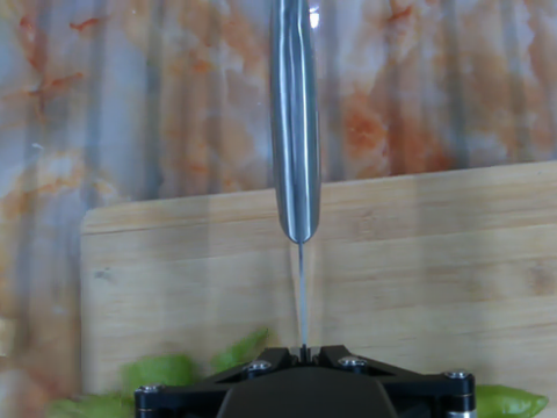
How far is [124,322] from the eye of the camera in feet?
1.028

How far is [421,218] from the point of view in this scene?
31.1cm

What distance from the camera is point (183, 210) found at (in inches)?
12.81

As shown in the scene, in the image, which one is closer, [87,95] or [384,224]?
[384,224]

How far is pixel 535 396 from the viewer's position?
276mm

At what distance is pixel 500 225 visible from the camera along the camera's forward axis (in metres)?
0.305

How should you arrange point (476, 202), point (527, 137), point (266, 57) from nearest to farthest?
point (476, 202)
point (527, 137)
point (266, 57)

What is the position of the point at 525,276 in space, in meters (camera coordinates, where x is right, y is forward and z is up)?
(0.143, 0.298, -0.039)

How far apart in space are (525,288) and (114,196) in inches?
10.26

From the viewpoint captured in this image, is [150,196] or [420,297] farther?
[150,196]

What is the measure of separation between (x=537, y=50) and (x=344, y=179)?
6.21 inches

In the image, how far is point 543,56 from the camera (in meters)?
0.343

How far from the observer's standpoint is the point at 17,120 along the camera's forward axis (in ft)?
1.205

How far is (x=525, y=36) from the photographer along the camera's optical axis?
13.68 inches

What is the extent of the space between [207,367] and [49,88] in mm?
218

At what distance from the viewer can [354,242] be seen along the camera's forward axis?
1.022 ft

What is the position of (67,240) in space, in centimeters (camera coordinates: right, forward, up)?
(-13.5, 34.6, -2.1)

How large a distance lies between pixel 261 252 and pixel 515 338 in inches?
6.08

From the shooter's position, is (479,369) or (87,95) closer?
(479,369)

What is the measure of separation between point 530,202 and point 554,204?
0.044 feet

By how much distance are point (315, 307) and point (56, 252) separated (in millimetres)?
170

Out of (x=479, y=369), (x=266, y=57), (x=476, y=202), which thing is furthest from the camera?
(x=266, y=57)

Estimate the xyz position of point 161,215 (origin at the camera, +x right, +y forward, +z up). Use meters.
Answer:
(-0.071, 0.326, -0.004)
